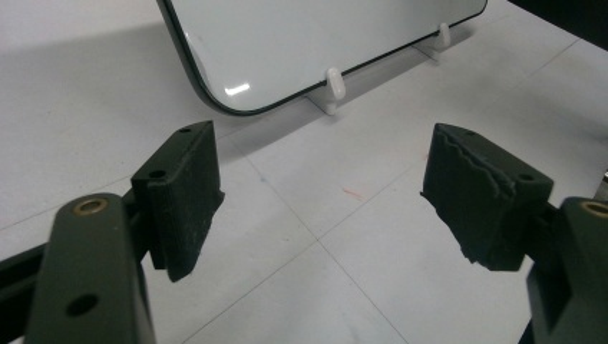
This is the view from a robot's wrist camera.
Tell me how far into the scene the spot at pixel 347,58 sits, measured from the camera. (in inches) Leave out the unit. 9.2
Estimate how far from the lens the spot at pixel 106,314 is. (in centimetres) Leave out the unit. 5.0
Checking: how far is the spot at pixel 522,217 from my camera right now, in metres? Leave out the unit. 0.077
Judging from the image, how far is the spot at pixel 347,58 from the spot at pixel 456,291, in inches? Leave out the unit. 6.8
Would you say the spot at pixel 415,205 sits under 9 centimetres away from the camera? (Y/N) N
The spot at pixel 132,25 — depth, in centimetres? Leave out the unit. 26.5
